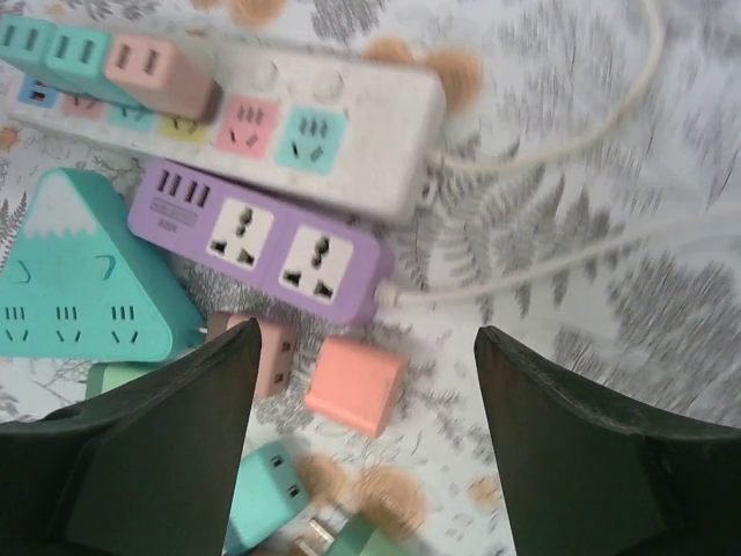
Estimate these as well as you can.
Which direction, left or right, aligns the end effector with the pink plug at (279, 336)?
Should be left.
State the distance between the gripper fingertips and the purple socket strip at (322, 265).
It measures 3.7 inches.
Please tell me the depth of the pink plug at (279, 336) as seen from the camera.
The depth is 9.7 inches.
